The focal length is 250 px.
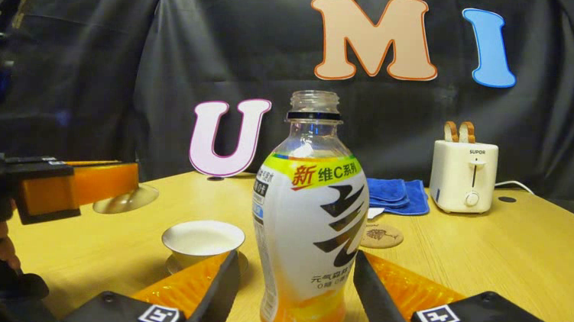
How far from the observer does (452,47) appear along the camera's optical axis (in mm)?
490

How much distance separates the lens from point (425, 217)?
391 mm

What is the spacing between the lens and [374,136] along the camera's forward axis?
0.63 meters

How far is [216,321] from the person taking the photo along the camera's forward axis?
3.38 inches

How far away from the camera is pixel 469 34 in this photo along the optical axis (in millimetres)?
457

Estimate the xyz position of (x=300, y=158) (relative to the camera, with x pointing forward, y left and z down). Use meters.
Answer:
(0.101, -0.006, -0.001)

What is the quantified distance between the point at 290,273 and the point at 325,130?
0.262ft

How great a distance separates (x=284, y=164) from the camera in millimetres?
102

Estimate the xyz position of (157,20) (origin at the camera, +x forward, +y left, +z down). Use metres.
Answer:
(0.703, 0.526, -0.611)

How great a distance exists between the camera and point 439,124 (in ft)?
1.82

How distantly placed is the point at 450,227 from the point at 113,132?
107.5 cm

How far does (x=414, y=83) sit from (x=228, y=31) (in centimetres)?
64.3

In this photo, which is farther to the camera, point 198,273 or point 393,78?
point 393,78

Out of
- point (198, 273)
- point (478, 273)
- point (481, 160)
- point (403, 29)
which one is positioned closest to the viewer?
point (198, 273)

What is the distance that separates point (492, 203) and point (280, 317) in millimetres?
556

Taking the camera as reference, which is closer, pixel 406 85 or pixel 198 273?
pixel 198 273

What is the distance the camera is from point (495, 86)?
0.46 m
